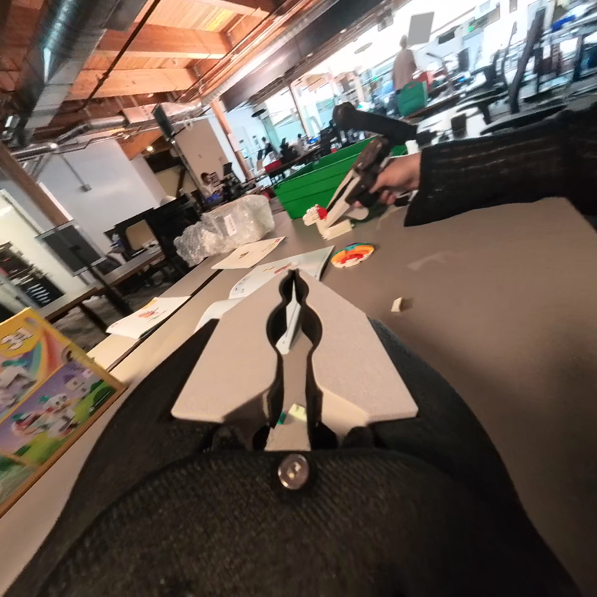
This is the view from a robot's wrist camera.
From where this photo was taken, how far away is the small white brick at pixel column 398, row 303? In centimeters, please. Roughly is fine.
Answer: 25 cm.
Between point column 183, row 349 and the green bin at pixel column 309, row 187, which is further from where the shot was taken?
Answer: It would be the green bin at pixel column 309, row 187.
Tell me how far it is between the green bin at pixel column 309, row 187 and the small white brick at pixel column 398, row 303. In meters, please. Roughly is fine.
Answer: My estimate is 0.47 m.
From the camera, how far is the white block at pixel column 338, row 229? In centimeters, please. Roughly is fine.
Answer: 47 cm or so.
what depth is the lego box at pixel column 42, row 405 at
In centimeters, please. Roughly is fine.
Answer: The depth is 27 cm.
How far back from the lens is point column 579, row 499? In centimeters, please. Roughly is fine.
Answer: Depth: 11 cm.
